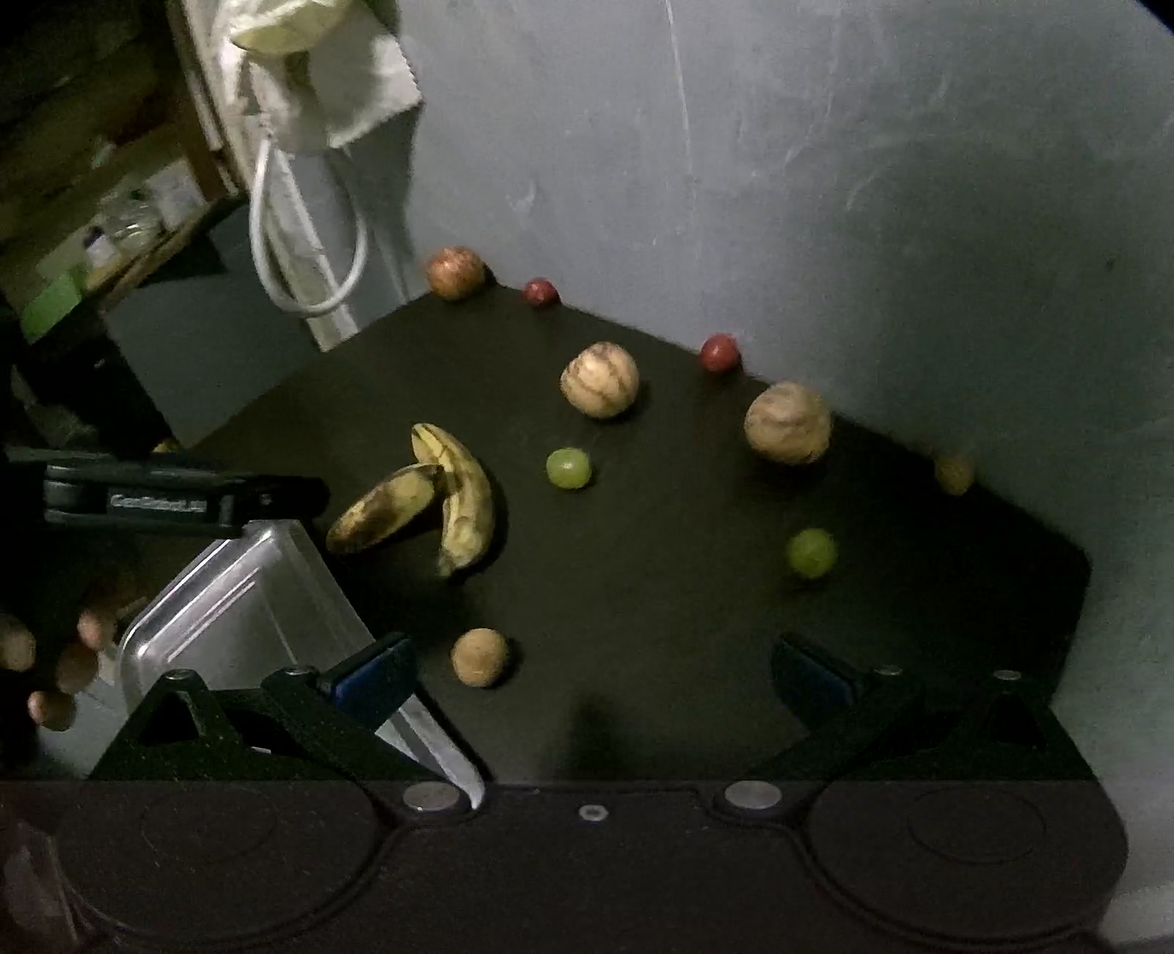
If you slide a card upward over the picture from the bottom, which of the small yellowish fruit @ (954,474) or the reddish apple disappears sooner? the small yellowish fruit
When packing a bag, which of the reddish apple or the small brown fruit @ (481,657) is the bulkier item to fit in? the reddish apple
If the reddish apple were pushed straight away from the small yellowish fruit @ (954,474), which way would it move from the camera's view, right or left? left
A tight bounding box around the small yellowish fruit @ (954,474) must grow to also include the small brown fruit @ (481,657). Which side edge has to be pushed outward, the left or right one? left
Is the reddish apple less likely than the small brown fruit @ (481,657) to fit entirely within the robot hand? yes
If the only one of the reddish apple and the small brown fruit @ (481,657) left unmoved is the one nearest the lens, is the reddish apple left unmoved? no
